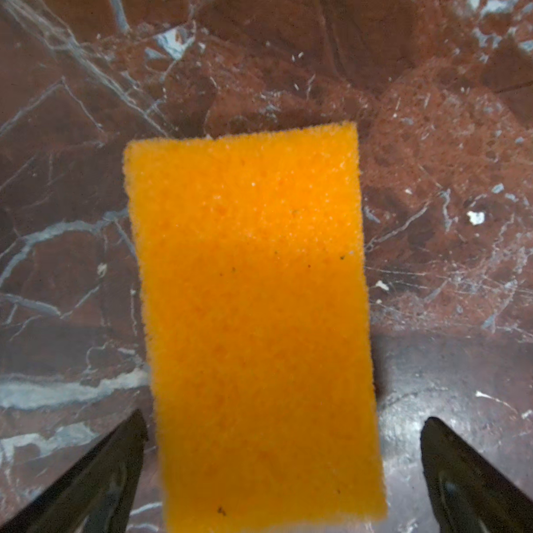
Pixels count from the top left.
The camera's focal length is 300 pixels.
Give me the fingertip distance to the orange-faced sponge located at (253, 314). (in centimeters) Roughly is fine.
Roughly 4 cm
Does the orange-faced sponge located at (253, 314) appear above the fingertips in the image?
Yes
